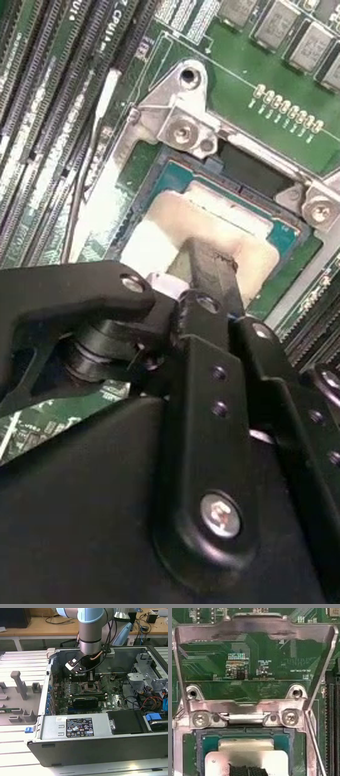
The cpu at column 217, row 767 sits 0.161 m from the camera.
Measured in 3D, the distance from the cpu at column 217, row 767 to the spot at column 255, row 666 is 0.056 m.
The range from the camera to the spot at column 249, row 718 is 0.164 m.
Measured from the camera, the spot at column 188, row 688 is 0.164 m away.
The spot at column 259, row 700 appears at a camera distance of 0.170 m.
